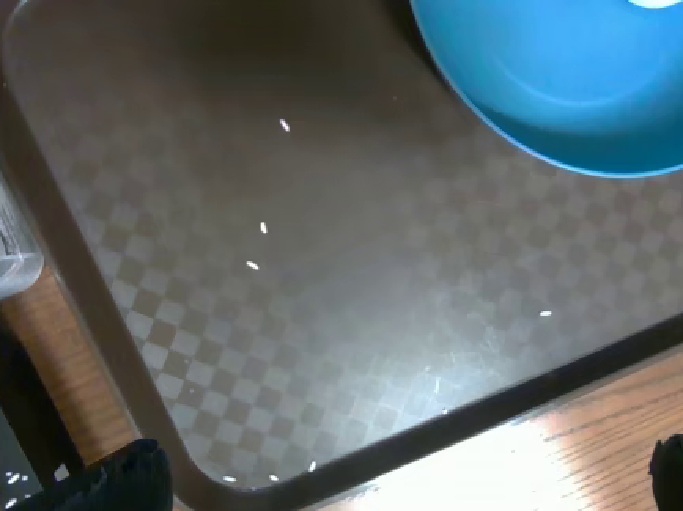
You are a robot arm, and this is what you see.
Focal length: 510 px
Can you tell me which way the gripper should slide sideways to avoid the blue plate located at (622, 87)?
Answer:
left
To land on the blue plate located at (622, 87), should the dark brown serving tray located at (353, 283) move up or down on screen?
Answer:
up
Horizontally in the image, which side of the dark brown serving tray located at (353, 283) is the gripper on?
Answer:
right
